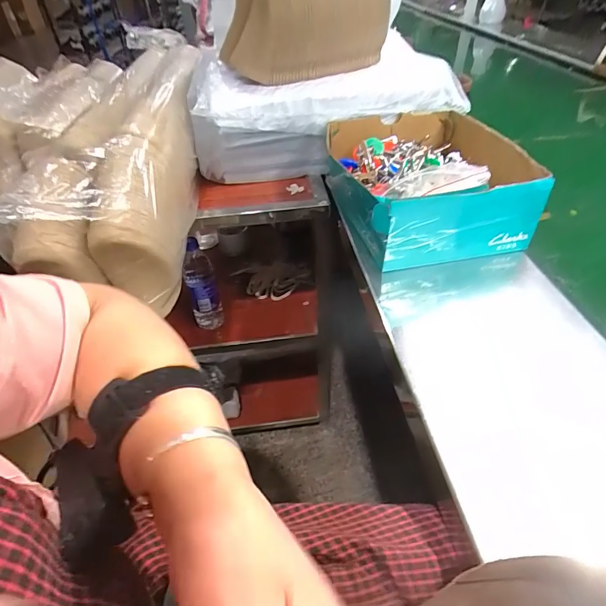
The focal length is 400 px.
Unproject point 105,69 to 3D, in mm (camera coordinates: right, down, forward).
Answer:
(-453, -536, 917)

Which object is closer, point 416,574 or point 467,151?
point 416,574

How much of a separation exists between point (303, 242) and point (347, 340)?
31.9 cm

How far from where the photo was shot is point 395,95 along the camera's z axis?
2.208 feet

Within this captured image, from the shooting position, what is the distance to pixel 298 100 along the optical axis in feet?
2.152

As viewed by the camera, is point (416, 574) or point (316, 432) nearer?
point (416, 574)

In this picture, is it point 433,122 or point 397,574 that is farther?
point 433,122

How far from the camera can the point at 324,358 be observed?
1181 mm

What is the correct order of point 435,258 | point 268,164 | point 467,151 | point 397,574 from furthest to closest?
point 268,164 → point 467,151 → point 435,258 → point 397,574

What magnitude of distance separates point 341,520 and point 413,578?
0.072m

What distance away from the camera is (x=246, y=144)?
2.299 ft

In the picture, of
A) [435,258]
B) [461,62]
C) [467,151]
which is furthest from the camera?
[461,62]

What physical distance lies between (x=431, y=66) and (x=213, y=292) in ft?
1.924

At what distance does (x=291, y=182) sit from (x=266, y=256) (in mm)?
312

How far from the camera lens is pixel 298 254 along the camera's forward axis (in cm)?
101.1

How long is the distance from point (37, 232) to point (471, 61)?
209.6cm

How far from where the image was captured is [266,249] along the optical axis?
3.386ft

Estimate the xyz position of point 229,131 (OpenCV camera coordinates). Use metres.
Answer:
(-0.125, -0.293, 0.683)

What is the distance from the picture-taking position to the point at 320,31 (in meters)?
0.591

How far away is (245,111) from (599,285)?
0.594 metres

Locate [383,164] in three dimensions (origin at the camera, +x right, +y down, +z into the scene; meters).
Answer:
(0.127, -0.219, 0.632)

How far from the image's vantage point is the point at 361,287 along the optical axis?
3.341 ft

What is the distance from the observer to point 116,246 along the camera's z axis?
471mm
